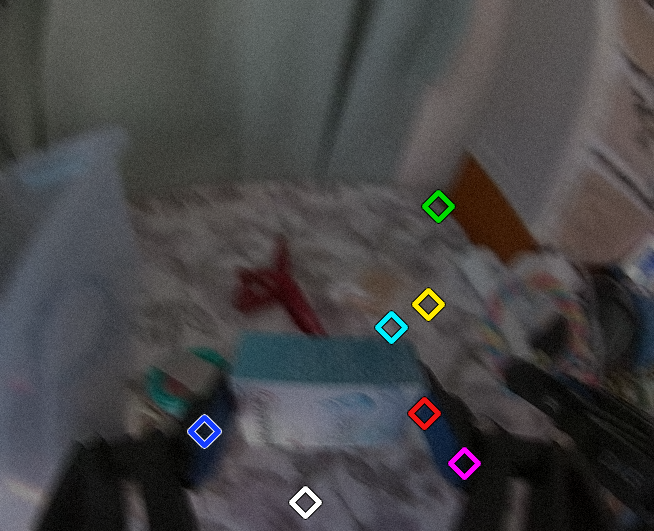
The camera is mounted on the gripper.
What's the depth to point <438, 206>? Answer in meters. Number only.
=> 0.440
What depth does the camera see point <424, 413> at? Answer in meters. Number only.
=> 0.092
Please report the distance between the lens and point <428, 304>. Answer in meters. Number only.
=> 0.296
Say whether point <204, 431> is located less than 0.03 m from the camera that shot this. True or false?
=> false
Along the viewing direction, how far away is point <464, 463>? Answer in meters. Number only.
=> 0.059
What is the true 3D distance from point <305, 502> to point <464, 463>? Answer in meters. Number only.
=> 0.157
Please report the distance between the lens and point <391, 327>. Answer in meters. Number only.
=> 0.251
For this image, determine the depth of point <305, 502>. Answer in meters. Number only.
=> 0.154
